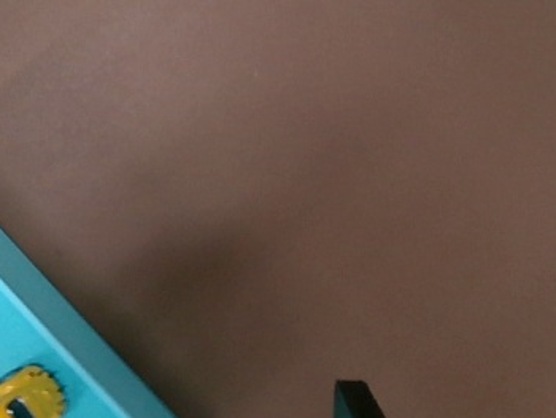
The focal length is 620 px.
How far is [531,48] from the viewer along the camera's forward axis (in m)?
0.47

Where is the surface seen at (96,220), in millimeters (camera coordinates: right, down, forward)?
(-124, 8, 407)

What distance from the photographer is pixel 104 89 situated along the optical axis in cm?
39.8

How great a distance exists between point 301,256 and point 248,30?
16.2 cm

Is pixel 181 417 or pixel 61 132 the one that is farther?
pixel 181 417

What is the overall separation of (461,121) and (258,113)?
0.15 m

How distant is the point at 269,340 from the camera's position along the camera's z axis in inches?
17.64

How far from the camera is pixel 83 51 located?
0.39 meters

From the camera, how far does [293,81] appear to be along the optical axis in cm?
42.8

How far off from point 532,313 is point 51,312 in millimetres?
351

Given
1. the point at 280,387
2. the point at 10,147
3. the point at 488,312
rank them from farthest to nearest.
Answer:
the point at 488,312 > the point at 280,387 > the point at 10,147

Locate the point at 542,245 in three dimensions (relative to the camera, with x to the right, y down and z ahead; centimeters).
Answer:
(19.3, 2.6, 48.9)

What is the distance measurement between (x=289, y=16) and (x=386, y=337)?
240 mm

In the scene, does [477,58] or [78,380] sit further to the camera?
[477,58]

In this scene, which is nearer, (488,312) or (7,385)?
(7,385)

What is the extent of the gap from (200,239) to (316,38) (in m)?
0.16

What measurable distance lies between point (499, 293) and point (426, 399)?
0.10m

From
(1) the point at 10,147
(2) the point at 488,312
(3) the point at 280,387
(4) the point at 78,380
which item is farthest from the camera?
(2) the point at 488,312

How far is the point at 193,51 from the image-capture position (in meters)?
0.41

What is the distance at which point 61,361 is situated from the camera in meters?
0.41

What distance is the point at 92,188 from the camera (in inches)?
15.91

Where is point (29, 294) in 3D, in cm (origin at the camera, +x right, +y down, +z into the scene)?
(-13.9, 4.8, 33.3)

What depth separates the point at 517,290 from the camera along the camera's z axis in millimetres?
489
